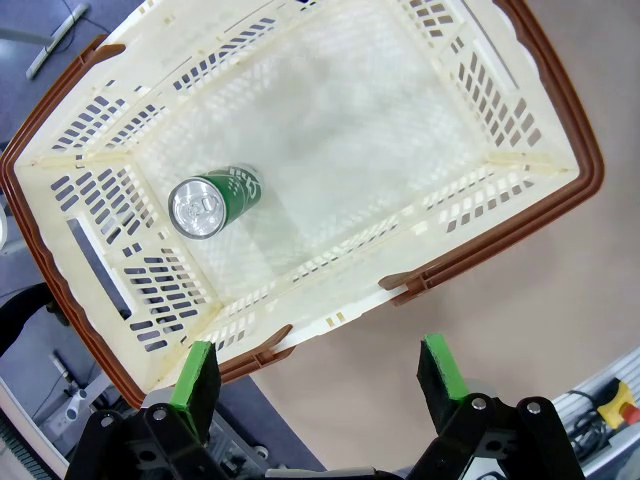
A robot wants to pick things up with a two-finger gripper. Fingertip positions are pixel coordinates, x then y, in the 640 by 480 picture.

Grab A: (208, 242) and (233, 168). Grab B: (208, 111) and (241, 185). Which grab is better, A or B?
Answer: A

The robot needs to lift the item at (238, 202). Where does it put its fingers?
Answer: [[197, 165], [224, 241]]

